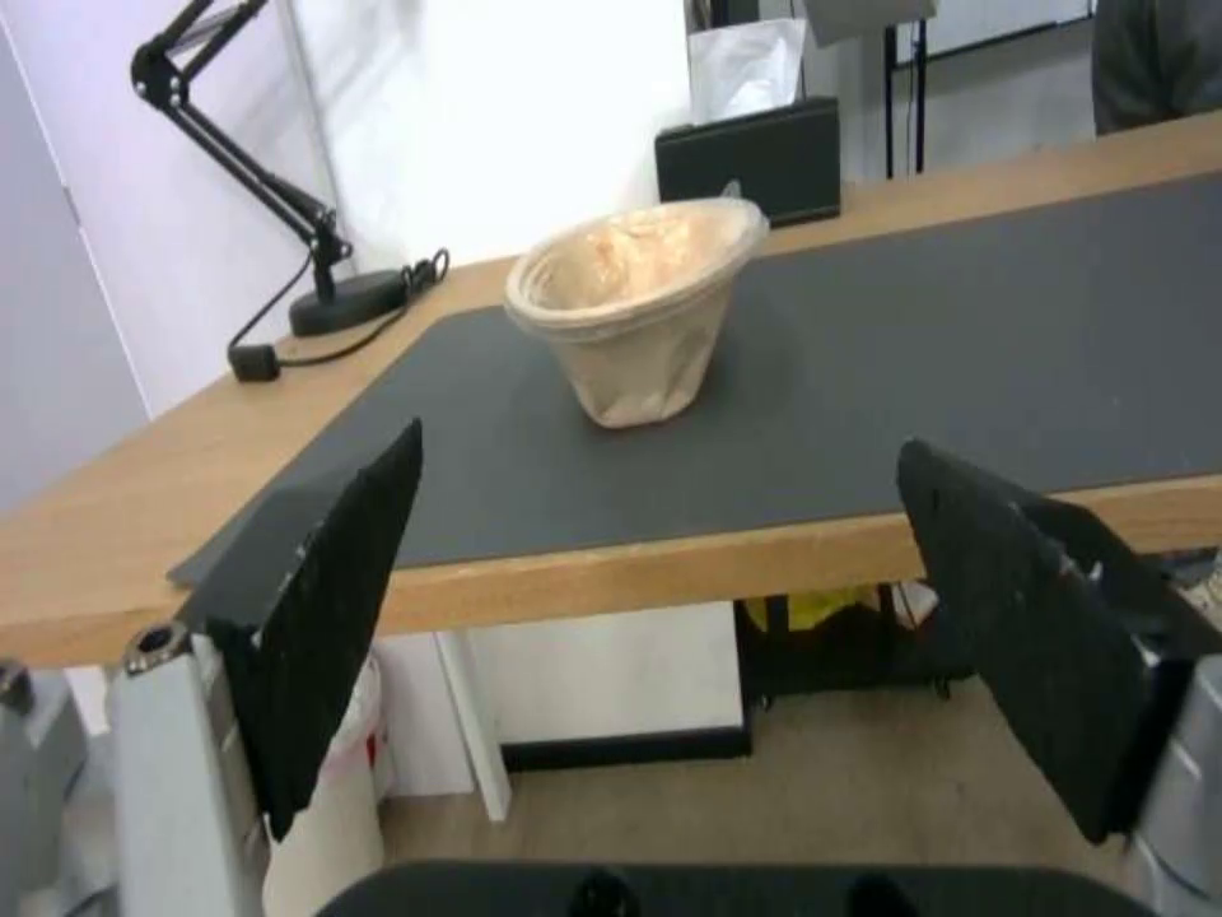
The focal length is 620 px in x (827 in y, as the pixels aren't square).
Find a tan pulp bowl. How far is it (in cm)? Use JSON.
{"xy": [618, 341], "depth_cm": 30.0}
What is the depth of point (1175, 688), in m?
0.070
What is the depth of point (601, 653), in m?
1.162
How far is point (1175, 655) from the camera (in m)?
0.069
